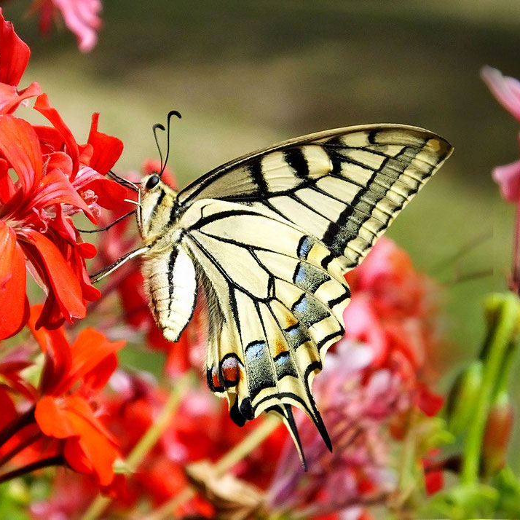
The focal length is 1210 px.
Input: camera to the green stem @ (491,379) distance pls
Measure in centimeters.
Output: 18.3 centimeters
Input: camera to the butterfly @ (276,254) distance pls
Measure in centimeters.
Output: 20.1 centimeters
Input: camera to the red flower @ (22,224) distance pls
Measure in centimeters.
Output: 14.5 centimeters
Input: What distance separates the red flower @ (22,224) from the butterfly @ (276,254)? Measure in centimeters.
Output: 6.5 centimeters
